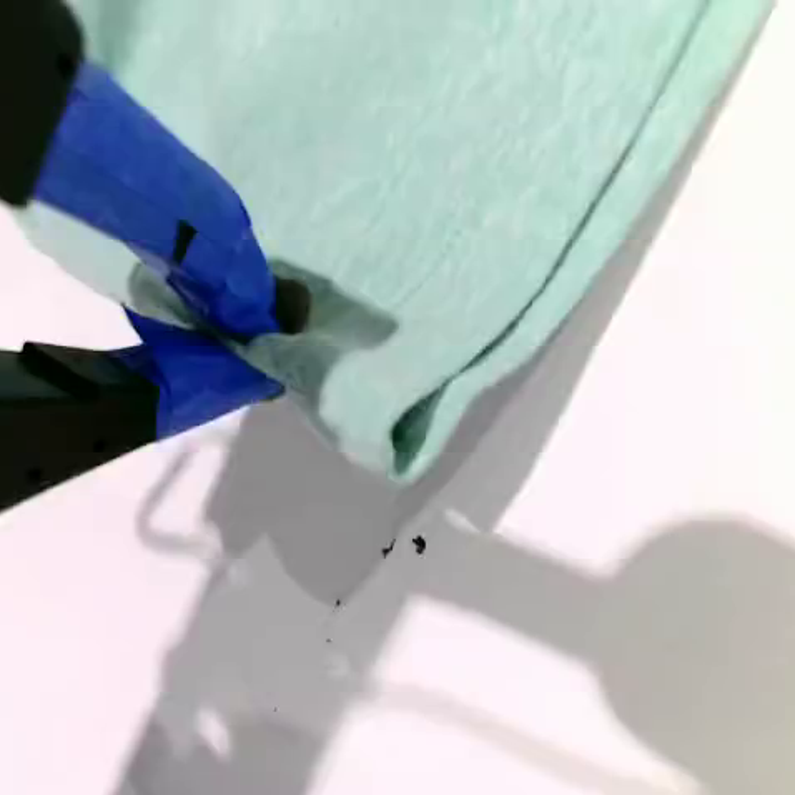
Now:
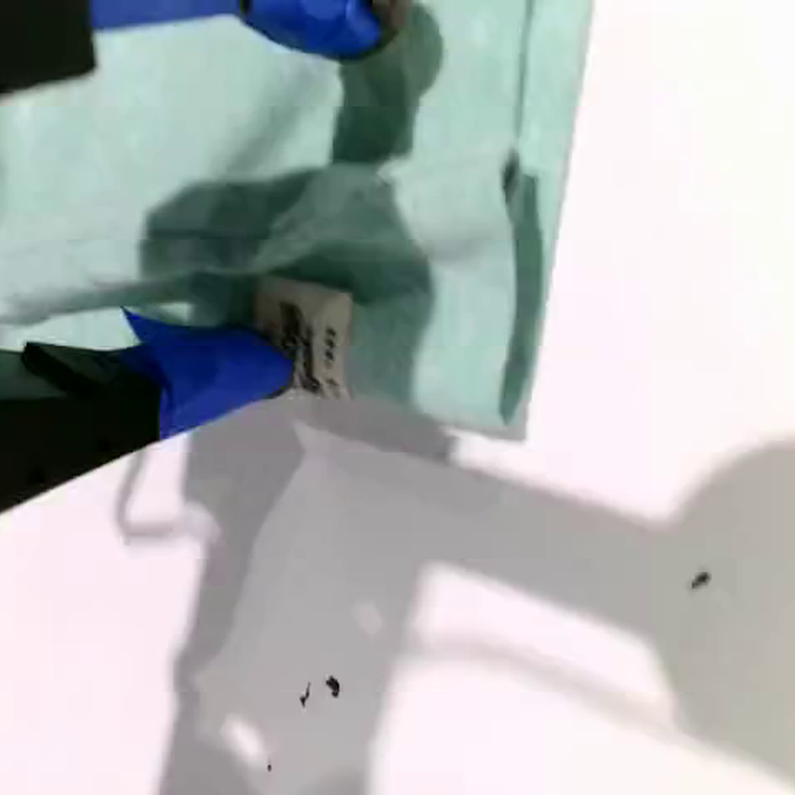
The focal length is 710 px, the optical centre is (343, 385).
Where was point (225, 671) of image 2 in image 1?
[290, 539]
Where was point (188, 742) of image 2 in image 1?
[228, 599]
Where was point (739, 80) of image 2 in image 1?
out of view
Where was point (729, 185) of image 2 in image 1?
out of view
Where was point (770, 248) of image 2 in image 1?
out of view
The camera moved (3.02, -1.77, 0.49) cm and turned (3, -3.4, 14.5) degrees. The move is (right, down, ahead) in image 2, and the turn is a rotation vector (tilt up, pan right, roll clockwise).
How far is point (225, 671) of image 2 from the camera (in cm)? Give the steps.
Match in image 1: (290, 539)
Lens distortion: too large to triangulate
Depth ≈ 13.8 cm
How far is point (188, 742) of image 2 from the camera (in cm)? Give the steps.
Match in image 1: (228, 599)
Lens distortion: too large to triangulate
Depth ≈ 14.8 cm
